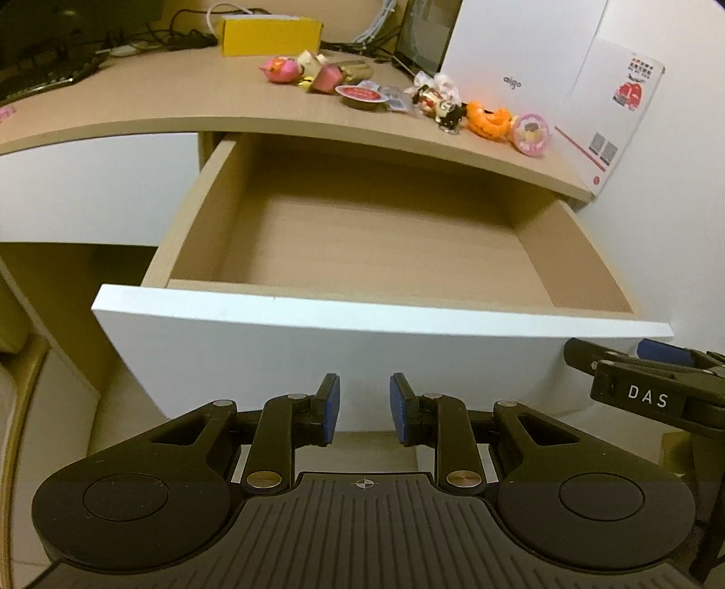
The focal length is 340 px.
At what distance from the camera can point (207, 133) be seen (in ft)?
0.866

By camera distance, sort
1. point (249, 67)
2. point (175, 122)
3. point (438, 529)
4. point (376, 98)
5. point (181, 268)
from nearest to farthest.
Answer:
1. point (438, 529)
2. point (181, 268)
3. point (175, 122)
4. point (376, 98)
5. point (249, 67)

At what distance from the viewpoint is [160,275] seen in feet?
0.553

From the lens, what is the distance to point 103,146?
0.766 ft

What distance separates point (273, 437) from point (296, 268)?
0.250m

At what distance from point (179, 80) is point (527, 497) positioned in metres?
0.491

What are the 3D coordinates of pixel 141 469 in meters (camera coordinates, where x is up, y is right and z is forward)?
(-0.035, -0.049, 0.057)

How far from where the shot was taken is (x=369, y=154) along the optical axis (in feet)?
1.548

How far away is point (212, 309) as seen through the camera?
138 mm

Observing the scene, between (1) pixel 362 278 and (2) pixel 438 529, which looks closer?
(2) pixel 438 529

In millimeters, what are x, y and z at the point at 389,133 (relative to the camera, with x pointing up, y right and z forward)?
(158, 20, 285)

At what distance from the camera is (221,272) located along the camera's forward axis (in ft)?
0.965

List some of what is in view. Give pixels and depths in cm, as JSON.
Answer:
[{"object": "desk", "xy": [158, 109], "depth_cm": 24.7}]

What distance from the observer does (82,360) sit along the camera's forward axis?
616 mm

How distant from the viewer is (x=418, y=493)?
0.192 feet

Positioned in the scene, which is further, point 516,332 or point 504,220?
point 504,220

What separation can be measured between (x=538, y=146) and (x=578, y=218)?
0.326ft

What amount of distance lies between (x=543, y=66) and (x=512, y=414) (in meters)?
0.466
